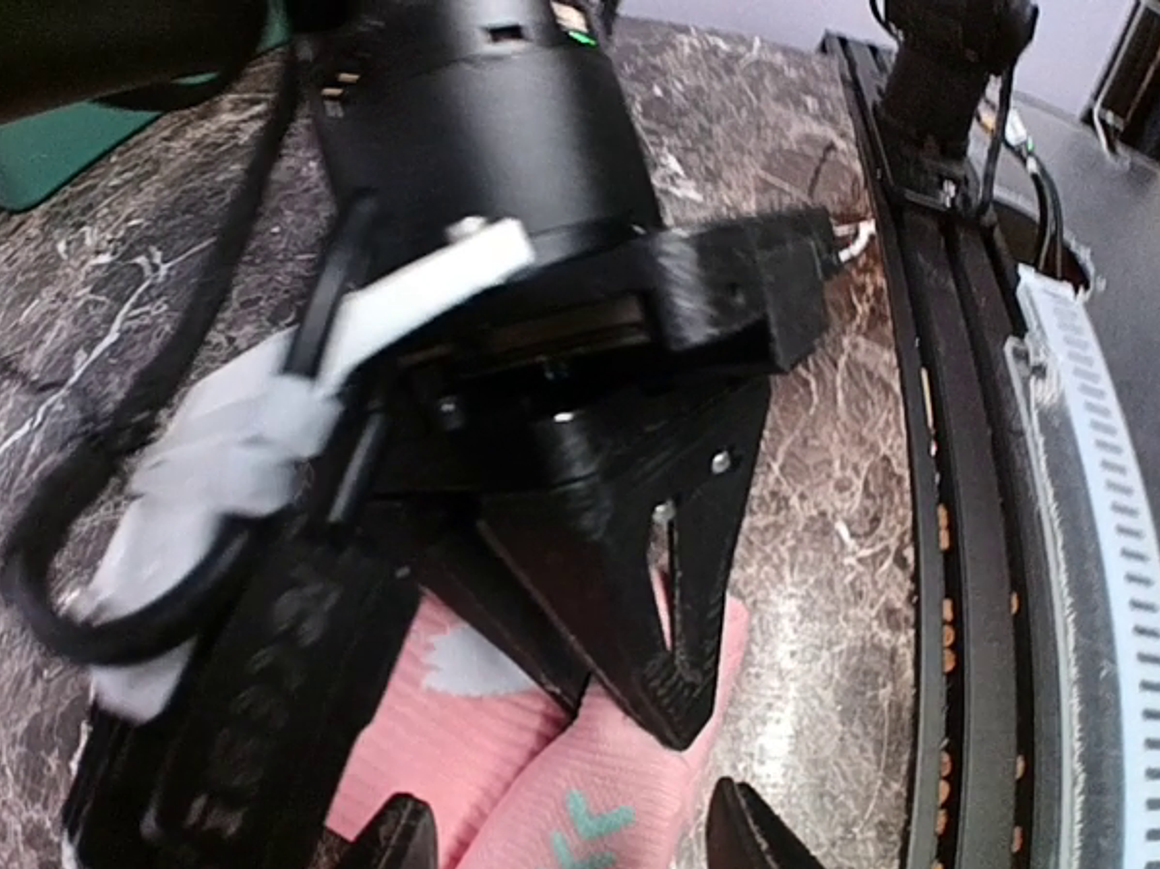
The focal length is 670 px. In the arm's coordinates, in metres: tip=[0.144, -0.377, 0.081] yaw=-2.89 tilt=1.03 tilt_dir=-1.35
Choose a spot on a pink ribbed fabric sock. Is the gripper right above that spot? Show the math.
Pink ribbed fabric sock: pixel (463, 720)
Where the gripper would land: (563, 830)
Error right in the image ~ -0.022 m
Error up in the image ~ 0.026 m
Image right, in the arm's axes = (cos(yaw), sin(yaw)) = (cos(-2.89), sin(-2.89)) = (-0.969, -0.249)
Image up, in the arm's axes = (-sin(yaw), cos(yaw)) = (0.249, -0.969)
Move = error right * image right + error up * image up = -0.022 * (-0.969, -0.249) + 0.026 * (0.249, -0.969) = (0.028, -0.020) m
Goal = tip + move = (0.144, -0.377) + (0.028, -0.020) = (0.172, -0.397) m
Length of the move = sqrt(0.028**2 + (-0.020)**2) = 0.034 m
Lined up (within 0.02 m)? 0.034 >= 0.02, so no
